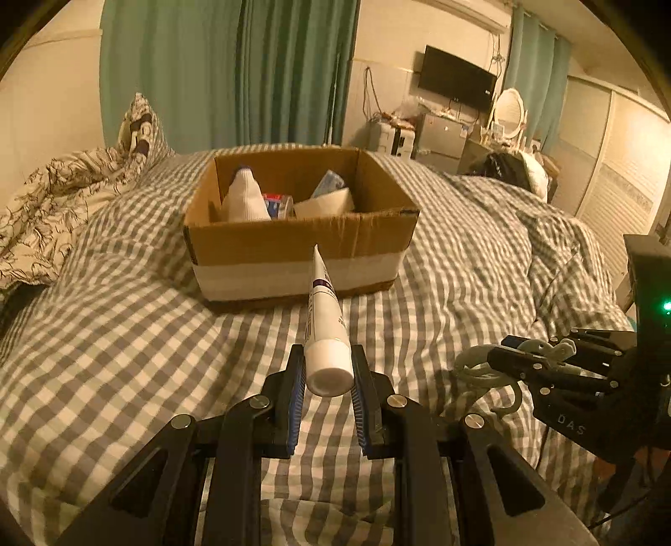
Operator: What's the distance from my viewpoint to the spot at pixel (521,212), in meters? Leave out the unit.
Robot: 0.504
Operator: distance from camera to the spot at pixel (246,107), in meters? Leave out the unit.
Robot: 1.724
Operator: What's the distance to the spot at pixel (151,363) from the camera position, in meters? Leave out the unit.
Robot: 0.145
Operator: Is the spot at pixel (266,489) set back farther from the camera than the spot at pixel (304,368)? (Y/N)
Robot: Y
Operator: nearer the camera? the spot at pixel (472,227) or the spot at pixel (205,431)
Robot: spot at pixel (205,431)
